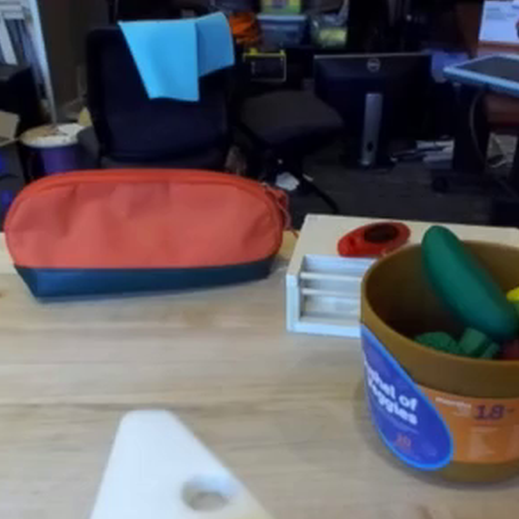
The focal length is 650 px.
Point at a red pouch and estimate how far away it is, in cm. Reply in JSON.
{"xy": [143, 226], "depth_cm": 54.7}
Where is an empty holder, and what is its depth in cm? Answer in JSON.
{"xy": [322, 297], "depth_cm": 51.5}
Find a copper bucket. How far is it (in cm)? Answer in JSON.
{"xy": [480, 379], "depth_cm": 32.8}
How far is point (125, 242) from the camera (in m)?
0.548
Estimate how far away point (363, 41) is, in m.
3.310
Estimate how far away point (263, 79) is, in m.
2.986
